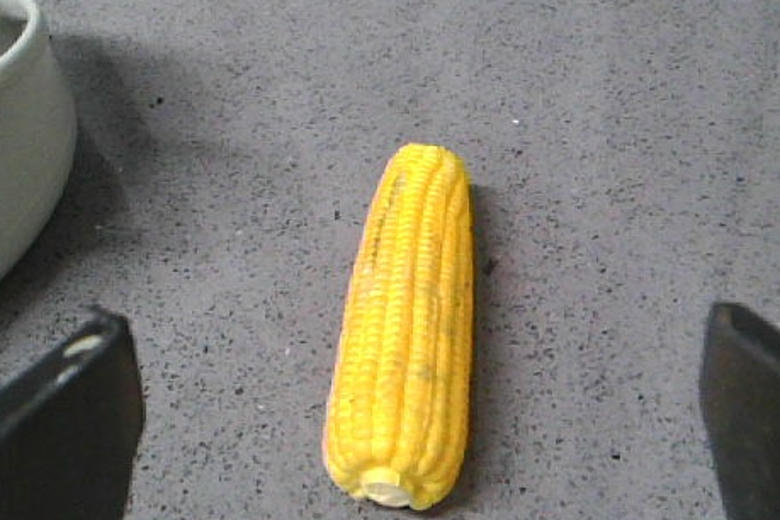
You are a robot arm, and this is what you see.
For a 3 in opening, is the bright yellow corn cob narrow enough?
Yes.
